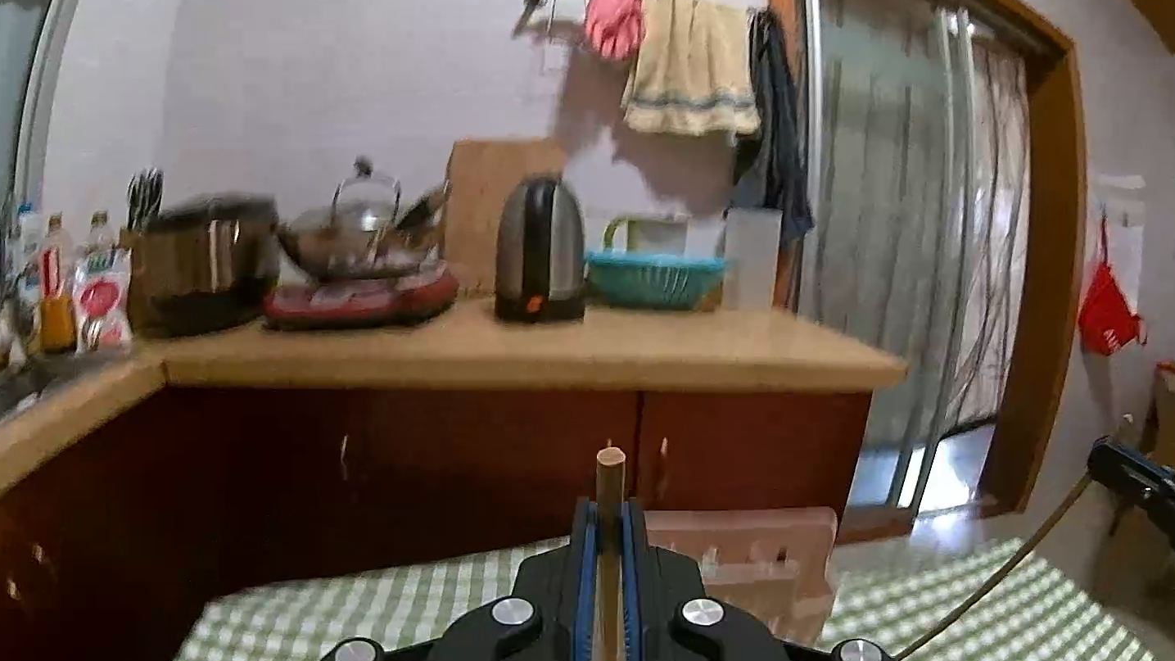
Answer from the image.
Tell me how far into the scene the kettle at (539, 239) sits, measured from the camera. Measure in metres. No need to be exact. Number only.
0.71

From this photo, how wide is the kettle at (539, 239) in metres? No need to be exact. Number only.
0.14

What is the length of the kettle at (539, 239) at its widest or tallest, whichever is longer in metres? No need to be exact. Number only.
0.22

